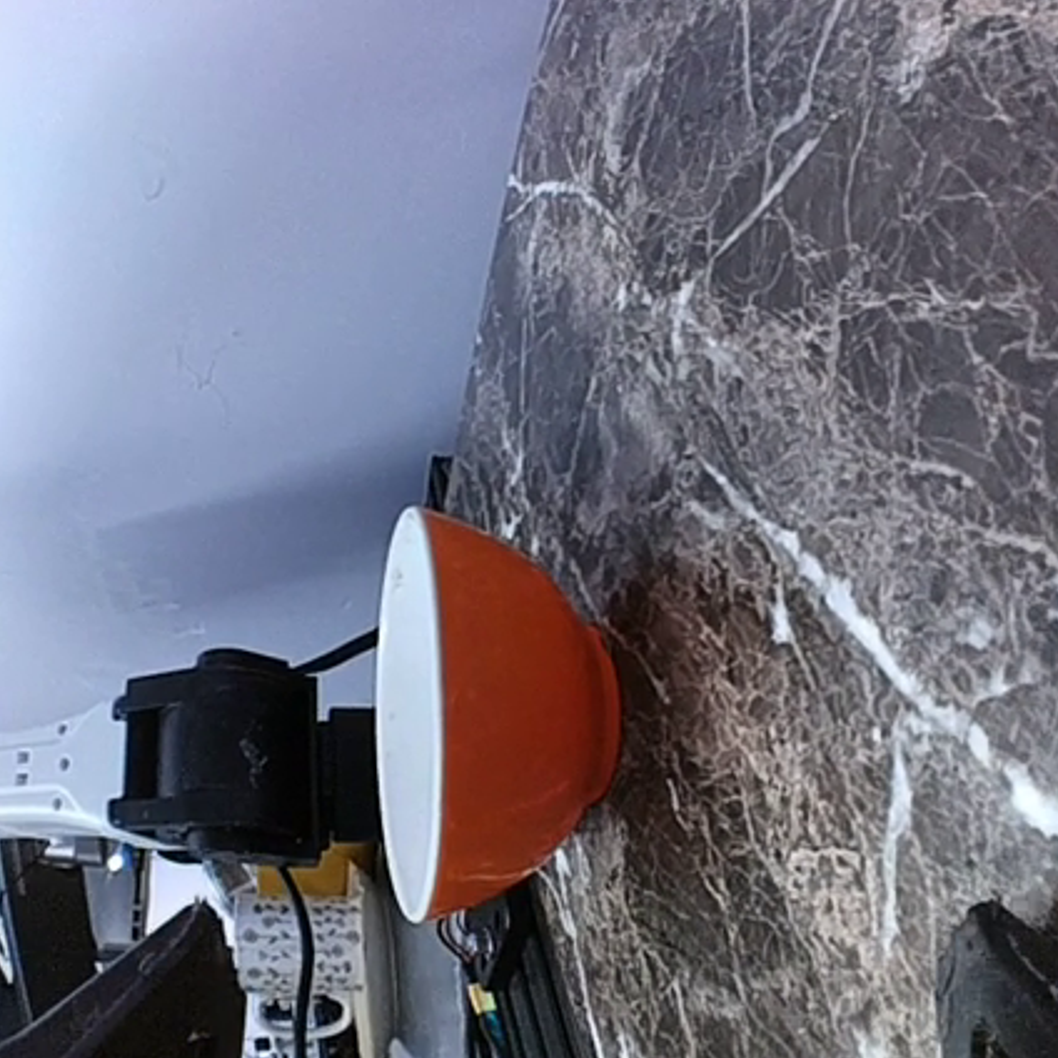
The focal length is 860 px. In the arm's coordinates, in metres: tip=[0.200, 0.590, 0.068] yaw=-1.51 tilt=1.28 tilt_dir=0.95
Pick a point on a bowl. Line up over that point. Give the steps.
Bowl: pixel (497, 737)
Going straight down, the gripper lands at: (934, 904)
Error right in the picture ≈ -0.096 m
Error up in the picture ≈ 0.026 m
Picture right, in the arm's axes = (cos(yaw), sin(yaw)) = (cos(-1.51), sin(-1.51)) = (0.061, -0.998)
Picture up, in the arm's axes = (-sin(yaw), cos(yaw)) = (0.998, 0.061)
Move = error right × picture right + error up × picture up = -0.096 × (0.061, -0.998) + 0.026 × (0.998, 0.061) = (0.020, 0.097) m
New position = tip + move = (0.200, 0.590) + (0.020, 0.097) = (0.220, 0.687) m
Distance to move = √(0.020² + 0.097²) = 0.099 m
Lined up before the move (within 0.02 m)? 0.099 ≥ 0.02, so no
